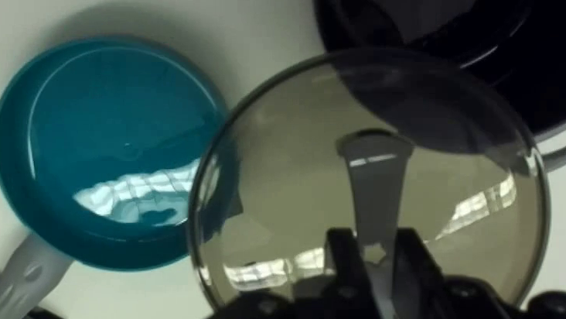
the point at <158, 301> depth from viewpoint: 31.9 centimetres
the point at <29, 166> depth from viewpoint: 27.4 centimetres
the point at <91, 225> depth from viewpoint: 28.8 centimetres
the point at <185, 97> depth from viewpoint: 26.8 centimetres
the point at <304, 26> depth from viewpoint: 26.4 centimetres
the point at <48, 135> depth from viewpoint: 27.2 centimetres
